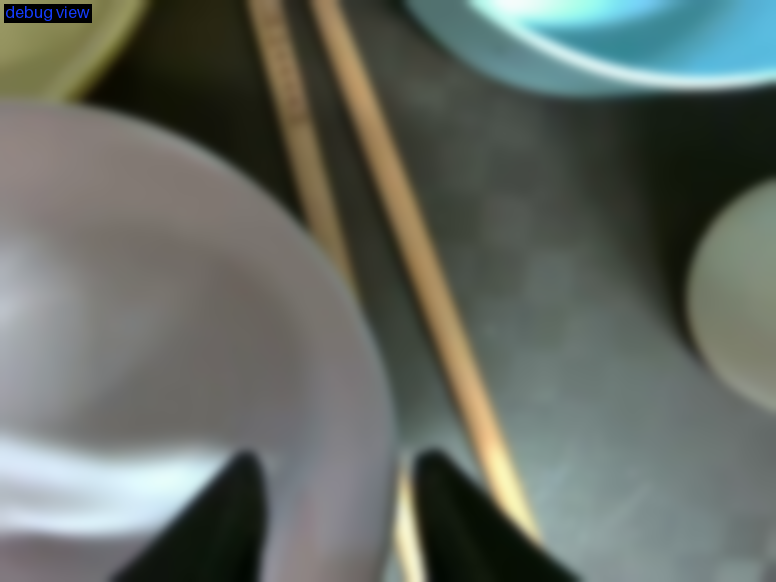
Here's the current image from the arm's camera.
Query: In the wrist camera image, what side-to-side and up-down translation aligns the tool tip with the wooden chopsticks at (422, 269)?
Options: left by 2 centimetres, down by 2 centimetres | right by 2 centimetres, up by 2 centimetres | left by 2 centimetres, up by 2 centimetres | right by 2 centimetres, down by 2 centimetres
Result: right by 2 centimetres, up by 2 centimetres
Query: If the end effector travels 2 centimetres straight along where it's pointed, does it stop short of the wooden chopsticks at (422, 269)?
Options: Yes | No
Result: Yes
